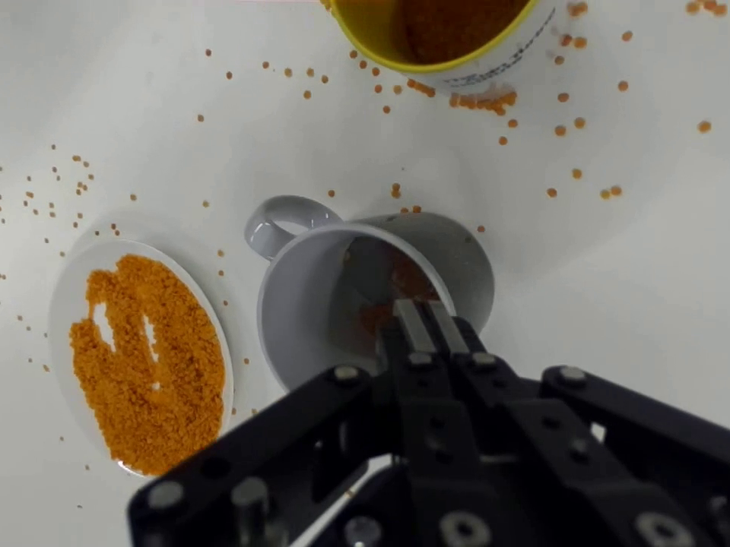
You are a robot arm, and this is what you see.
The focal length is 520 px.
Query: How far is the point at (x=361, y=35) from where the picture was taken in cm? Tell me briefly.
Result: About 20.2 cm.
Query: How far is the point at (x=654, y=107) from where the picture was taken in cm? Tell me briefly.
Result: About 24.8 cm.
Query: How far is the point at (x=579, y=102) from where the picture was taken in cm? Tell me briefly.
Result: About 25.9 cm.
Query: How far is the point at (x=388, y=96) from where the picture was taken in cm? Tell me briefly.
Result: About 29.2 cm.
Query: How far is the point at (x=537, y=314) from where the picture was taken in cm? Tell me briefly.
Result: About 28.2 cm.
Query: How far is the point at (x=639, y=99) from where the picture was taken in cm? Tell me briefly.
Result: About 25.0 cm.
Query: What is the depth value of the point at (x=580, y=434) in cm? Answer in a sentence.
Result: It's roughly 9.6 cm from the lens.
